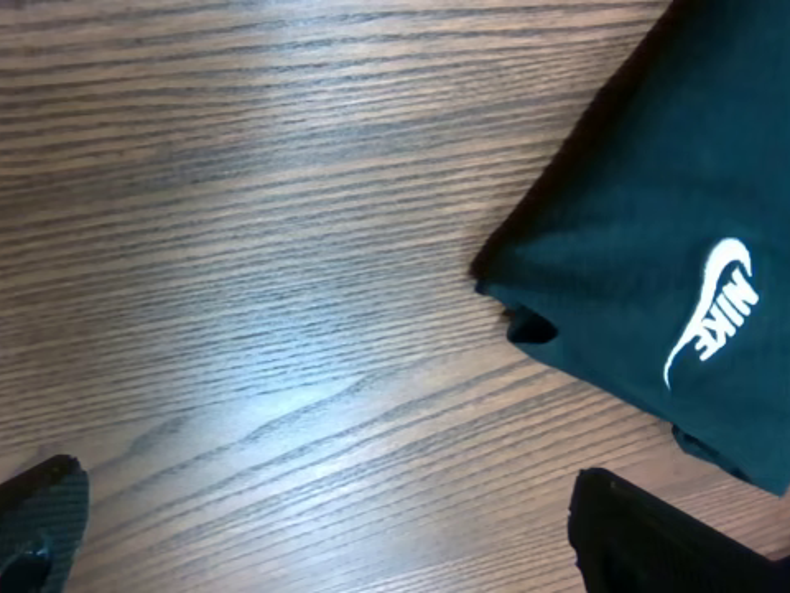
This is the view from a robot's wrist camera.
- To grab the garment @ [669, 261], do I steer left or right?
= right
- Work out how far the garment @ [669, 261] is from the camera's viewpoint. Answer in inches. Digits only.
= 6.9
